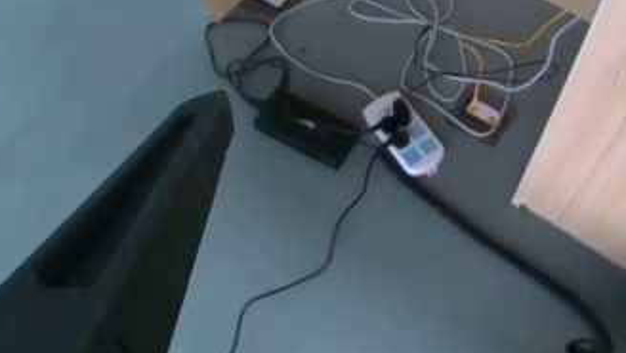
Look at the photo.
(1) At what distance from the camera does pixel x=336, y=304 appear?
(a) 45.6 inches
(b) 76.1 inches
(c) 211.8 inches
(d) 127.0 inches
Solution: a
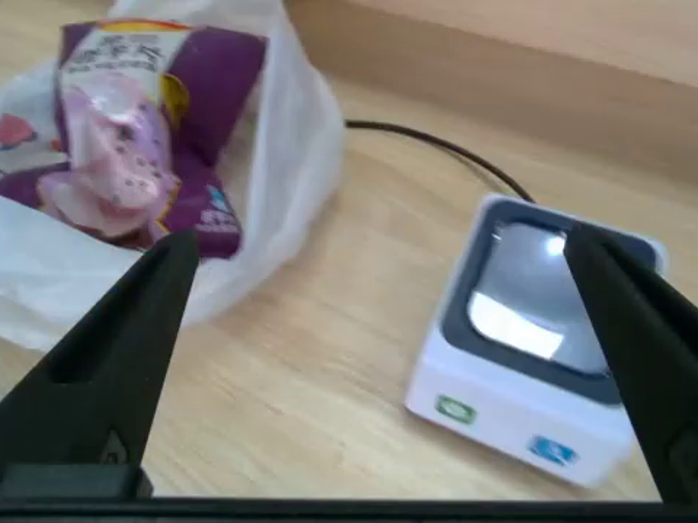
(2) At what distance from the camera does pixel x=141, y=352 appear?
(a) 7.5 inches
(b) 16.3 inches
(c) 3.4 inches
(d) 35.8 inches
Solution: c
